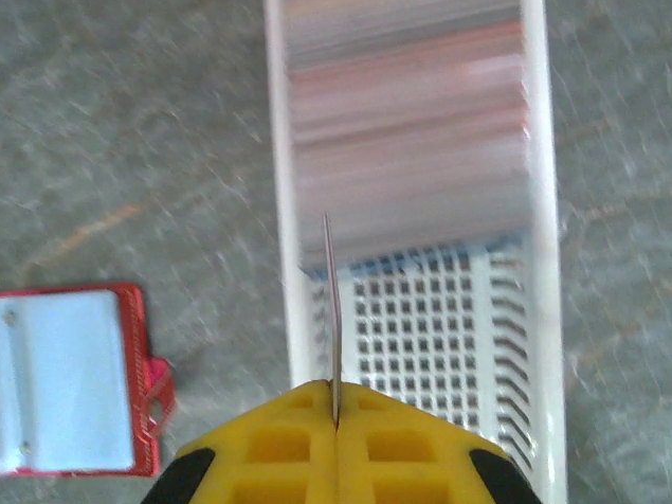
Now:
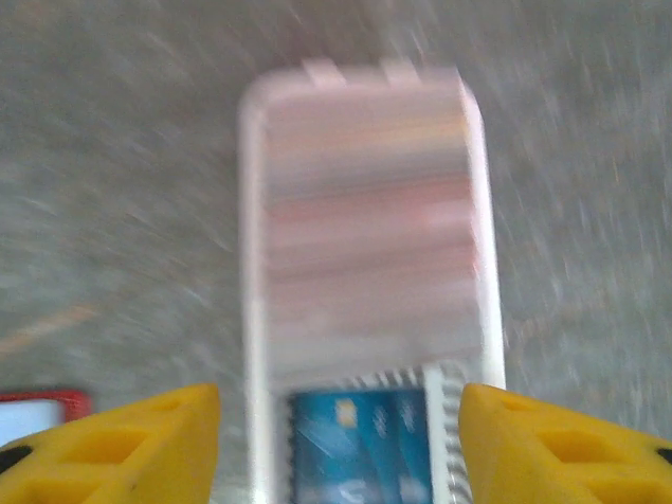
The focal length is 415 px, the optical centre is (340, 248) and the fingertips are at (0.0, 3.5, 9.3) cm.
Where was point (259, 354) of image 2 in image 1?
[292, 236]
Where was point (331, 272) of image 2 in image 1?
[362, 143]
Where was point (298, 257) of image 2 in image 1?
[326, 128]
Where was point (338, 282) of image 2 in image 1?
[369, 153]
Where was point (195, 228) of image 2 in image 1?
[228, 122]
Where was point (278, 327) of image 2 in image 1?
[307, 205]
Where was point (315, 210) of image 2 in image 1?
[342, 74]
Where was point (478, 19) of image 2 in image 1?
out of view
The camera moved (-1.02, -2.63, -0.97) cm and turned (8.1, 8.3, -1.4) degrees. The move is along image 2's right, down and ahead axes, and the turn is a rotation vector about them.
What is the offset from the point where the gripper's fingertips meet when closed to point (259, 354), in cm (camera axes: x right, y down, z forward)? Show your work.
In image 1: (292, 236)
Lens distortion: small
With the camera's turn undone = (292, 236) rotated by (-8.1, -8.3, 1.4) degrees = (229, 293)
Disparity in y = 293 − 354 = -61 px
Pixels from centre = 293 − 248 = 45 px
Depth = (focal length × move down − pixels from centre × move ahead) / disparity = (415 × (-2.63) − 45 × (-0.97)) / (-61) = (-1091.45 − (-43.65)) / (-61) = -1047.8 / (-61) = 17.2 cm
Right of the camera = (x − centre x) × depth / focal length = (259 − 340) × 17.2 / 415 = -3.4 cm
Down from the camera = (y − centre y) × depth / focal length = (354 − 248) × 17.2 / 415 = 4.4 cm
Offset = (right, down, depth) − fingertips = (-3.4, 4.4, 17.2) − (0.0, 3.5, 9.3) = (-3.4, 0.9, 7.9) cm
If I closed now, would that point be between the fingertips? no
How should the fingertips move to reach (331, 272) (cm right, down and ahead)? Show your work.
In image 1: (362, 143)
Lens distortion: small
With the camera's turn undone = (362, 143) rotated by (-8.1, -8.3, 1.4) degrees = (304, 203)
Disparity in y = 203 − 272 = -69 px
Pixels from centre = 203 − 248 = -45 px
Depth = (focal length × move down − pixels from centre × move ahead) / disparity = (415 × (-2.63) − (-45) × (-0.97)) / (-69) = (-1091.45 − 43.65) / (-69) = -1135.1 / (-69) = 16.5 cm
Right of the camera = (x − centre x) × depth / focal length = (331 − 340) × 16.5 / 415 = -0.4 cm
Down from the camera = (y − centre y) × depth / focal length = (272 − 248) × 16.5 / 415 = 1.0 cm
Offset = (right, down, depth) − fingertips = (-0.4, 1.0, 16.5) − (0.0, 3.5, 9.3) = (-0.4, -2.5, 7.2) cm
If I closed now, would that point be between the fingertips? no
